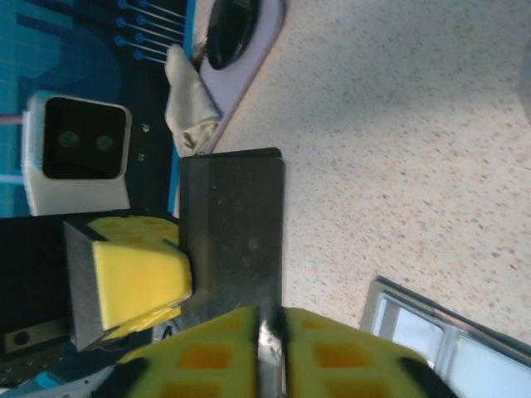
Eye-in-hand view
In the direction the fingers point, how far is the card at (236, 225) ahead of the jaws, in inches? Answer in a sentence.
The forward offset of the card at (236, 225) from the gripper's fingertips along the approach axis is 1.0 inches.
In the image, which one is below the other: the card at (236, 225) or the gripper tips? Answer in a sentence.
In the image, the gripper tips are below the card at (236, 225).
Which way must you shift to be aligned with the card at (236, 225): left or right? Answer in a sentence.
To center on the card at (236, 225), the arm must translate left.
